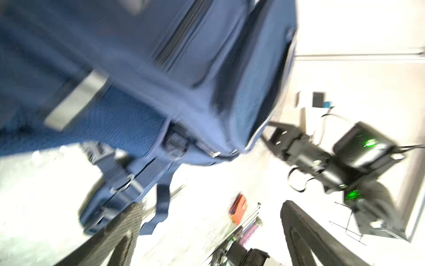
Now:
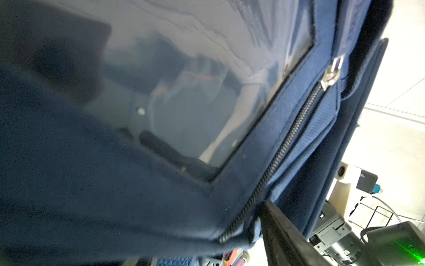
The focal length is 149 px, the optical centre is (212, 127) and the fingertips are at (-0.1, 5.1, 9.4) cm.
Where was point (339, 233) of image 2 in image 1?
[301, 144]
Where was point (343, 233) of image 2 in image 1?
[305, 144]
